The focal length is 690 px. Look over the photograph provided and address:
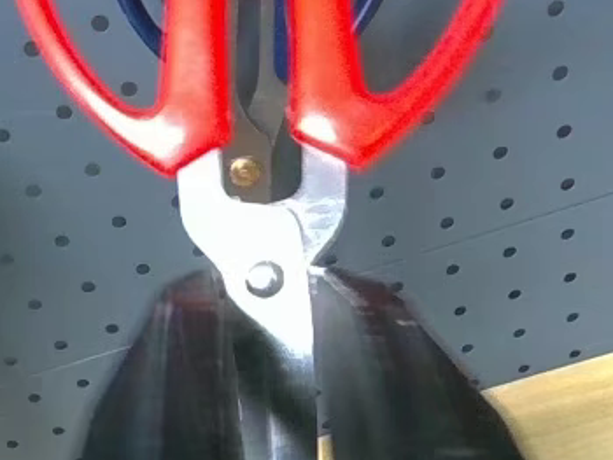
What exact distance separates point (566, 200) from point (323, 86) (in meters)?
0.248

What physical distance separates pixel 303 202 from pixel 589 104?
22.9 centimetres

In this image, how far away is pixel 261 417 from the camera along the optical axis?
10.2 cm

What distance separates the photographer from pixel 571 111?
0.961 feet

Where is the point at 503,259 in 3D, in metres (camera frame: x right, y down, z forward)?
(0.089, 0.014, 0.331)

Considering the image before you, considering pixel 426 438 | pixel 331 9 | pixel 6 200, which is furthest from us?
pixel 6 200

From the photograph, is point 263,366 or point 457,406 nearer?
point 457,406

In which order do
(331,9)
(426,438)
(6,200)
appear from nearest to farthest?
1. (426,438)
2. (331,9)
3. (6,200)

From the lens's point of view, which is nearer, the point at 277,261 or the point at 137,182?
the point at 277,261

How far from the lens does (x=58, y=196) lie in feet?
0.849

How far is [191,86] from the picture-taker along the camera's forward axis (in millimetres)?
97

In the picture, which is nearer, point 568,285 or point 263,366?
point 263,366

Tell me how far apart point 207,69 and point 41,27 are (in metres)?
0.030

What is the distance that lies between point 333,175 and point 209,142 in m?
0.018

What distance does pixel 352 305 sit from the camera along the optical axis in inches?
3.49

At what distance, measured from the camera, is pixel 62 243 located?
272mm

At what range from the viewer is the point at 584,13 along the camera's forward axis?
0.886 ft

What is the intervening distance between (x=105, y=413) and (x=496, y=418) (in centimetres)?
4.0

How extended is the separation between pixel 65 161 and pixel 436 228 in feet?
0.527

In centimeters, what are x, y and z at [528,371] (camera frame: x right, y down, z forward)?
(11.3, 7.4, 37.4)

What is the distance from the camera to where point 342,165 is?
10.0 centimetres

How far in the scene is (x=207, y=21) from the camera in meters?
0.097

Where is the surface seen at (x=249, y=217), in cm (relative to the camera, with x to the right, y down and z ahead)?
(-0.8, -0.2, 9.9)
